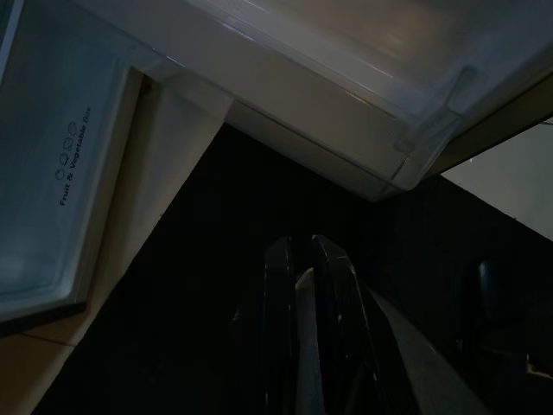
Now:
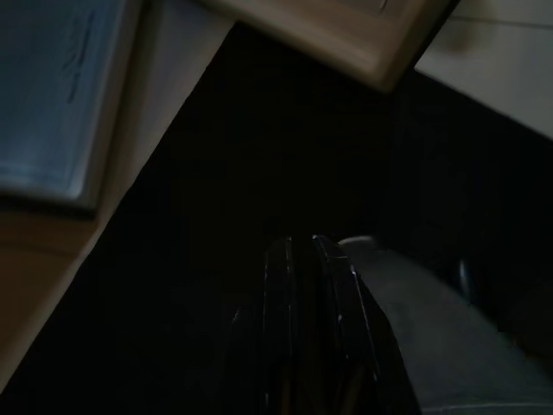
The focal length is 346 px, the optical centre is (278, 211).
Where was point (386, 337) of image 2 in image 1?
on the gripper
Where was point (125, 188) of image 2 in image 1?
[118, 277]
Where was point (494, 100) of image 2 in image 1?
[501, 202]
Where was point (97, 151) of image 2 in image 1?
[89, 245]
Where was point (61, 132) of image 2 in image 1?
[53, 234]
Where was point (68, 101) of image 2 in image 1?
[60, 203]
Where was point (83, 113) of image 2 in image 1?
[75, 212]
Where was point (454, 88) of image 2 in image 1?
[460, 188]
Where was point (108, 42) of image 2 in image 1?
[103, 138]
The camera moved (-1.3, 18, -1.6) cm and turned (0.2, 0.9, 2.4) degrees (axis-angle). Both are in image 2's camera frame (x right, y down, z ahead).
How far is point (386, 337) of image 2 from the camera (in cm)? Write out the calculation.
Match in image 1: it moves with the camera, so can't triangulate
Estimated depth ~ 6.8 cm
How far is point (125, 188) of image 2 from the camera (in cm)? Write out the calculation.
Match in image 1: (118, 277)
Lens distortion: small
Without the rotation = (118, 277) rotated by (-0.2, -0.9, -2.4) degrees = (114, 286)
Shift in y = 286 - 188 = 98 px
Pixels from centre = 286 - 211 = 75 px
Depth = (focal length * move down - pixels from centre * move ahead) / shift = (346 * 18 - 75 * (-1.6)) / 98 = (6228 - (-120)) / 98 = 6348 / 98 = 64.8 cm
